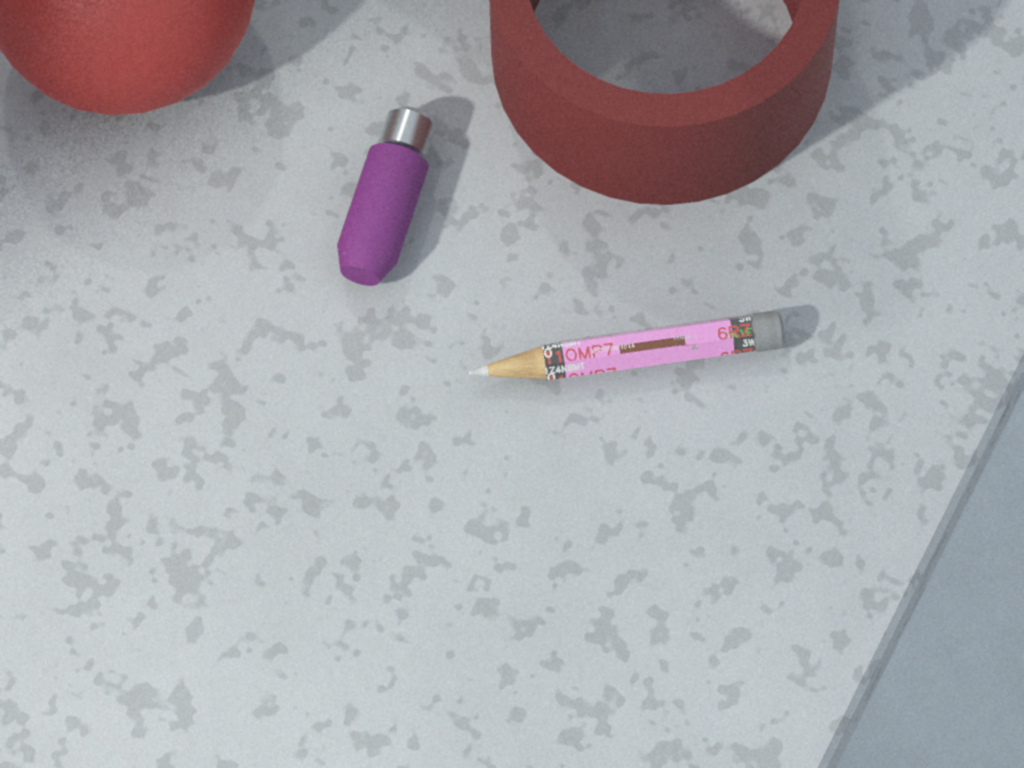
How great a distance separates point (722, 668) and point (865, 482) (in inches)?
2.60

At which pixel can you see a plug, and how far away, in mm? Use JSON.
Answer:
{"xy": [385, 197], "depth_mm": 1208}

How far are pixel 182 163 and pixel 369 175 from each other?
56 millimetres

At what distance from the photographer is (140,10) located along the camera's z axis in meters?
1.182

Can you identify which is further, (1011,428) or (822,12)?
(1011,428)

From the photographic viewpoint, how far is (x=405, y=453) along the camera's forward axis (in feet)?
3.925

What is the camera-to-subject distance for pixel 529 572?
1182 mm

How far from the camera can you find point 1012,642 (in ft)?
6.402

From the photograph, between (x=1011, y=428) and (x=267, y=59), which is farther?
(x=1011, y=428)

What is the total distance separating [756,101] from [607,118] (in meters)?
0.040

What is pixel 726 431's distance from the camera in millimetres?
1198

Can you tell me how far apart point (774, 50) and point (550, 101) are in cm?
6.2

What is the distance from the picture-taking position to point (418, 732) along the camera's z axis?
1.165 m

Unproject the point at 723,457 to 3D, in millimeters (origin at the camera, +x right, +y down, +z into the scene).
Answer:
(57, 20, 1195)

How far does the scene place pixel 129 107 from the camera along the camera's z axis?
120.6 cm

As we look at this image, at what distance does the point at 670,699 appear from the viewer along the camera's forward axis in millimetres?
1168

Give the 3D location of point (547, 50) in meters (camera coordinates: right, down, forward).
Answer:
(0.010, -0.090, 1.190)
